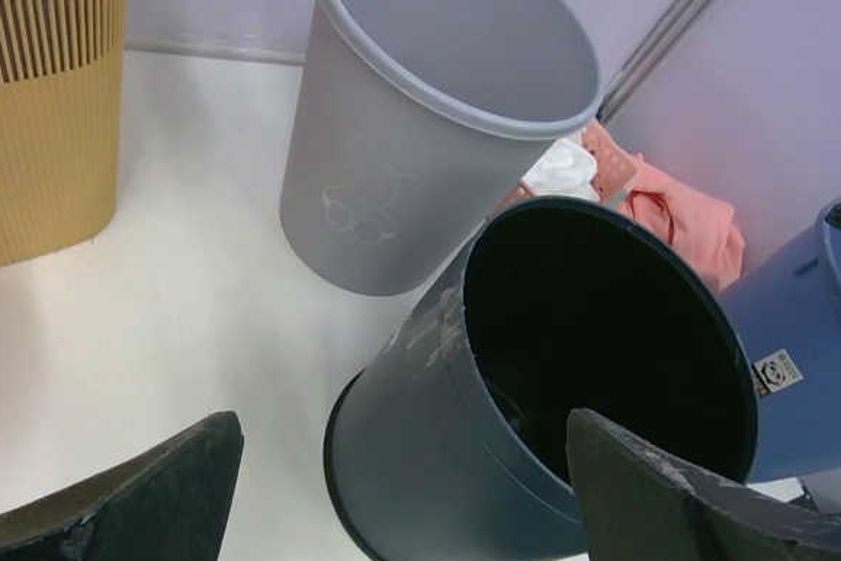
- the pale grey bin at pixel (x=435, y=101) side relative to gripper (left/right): right
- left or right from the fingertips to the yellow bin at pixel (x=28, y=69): left
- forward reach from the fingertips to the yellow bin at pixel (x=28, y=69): 25.7cm
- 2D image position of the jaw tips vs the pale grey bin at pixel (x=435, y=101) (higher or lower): lower
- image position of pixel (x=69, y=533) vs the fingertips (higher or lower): lower
